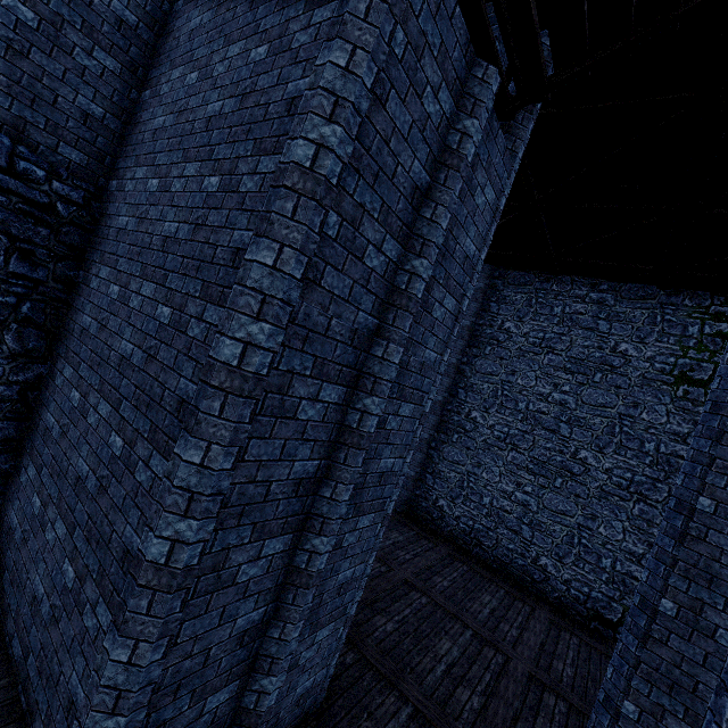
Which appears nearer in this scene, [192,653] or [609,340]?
[192,653]

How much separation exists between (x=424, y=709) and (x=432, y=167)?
7568mm

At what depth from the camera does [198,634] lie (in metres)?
2.94

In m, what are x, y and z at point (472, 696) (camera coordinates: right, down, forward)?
(1.87, 5.72, 6.25)

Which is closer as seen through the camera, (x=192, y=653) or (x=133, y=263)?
(x=192, y=653)

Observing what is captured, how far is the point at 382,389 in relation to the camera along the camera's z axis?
3680mm

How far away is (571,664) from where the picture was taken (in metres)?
8.14

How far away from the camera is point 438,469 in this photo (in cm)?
1344

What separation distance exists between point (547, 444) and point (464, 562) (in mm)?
4535

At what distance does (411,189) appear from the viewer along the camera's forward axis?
3.44 meters

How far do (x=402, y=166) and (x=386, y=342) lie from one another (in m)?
1.61

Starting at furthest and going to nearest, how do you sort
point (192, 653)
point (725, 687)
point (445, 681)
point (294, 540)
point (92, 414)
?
point (445, 681), point (92, 414), point (294, 540), point (192, 653), point (725, 687)

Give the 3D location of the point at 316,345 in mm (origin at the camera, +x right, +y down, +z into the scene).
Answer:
(-395, -157, 3045)

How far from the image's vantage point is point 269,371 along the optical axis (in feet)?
8.93

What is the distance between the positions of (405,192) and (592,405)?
10.6m

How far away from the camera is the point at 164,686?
9.24 ft

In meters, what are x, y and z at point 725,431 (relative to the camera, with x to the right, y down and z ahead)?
(4.99, 0.94, 5.03)

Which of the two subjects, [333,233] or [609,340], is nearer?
[333,233]

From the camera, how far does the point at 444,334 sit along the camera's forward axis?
485 centimetres

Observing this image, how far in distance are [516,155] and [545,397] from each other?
351 inches

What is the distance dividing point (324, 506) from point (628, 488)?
10.5m

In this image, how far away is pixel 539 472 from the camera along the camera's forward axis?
11.6 m

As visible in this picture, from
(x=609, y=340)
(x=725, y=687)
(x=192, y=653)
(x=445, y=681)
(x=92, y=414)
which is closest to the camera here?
(x=725, y=687)
